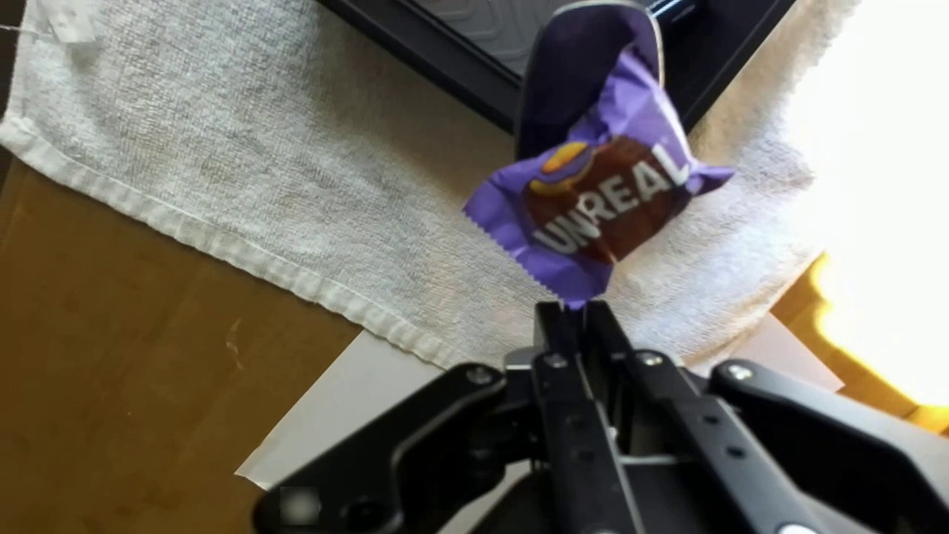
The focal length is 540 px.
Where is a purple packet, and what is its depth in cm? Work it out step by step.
Pixel: (574, 205)
Endpoints: (520, 263), (675, 113)
Apparent span = sqrt((675 - 520)**2 + (263 - 113)**2) = 216 px
Actual span ~ 5.3 cm
Distance from the camera = focal length * actual span / apparent span = 540 * 5.3 / 216 = 13.2 cm
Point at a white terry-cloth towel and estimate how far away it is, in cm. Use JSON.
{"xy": [232, 119], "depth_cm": 24.5}
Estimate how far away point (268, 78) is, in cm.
23.7
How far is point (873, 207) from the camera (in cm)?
26.1
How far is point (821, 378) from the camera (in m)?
0.30
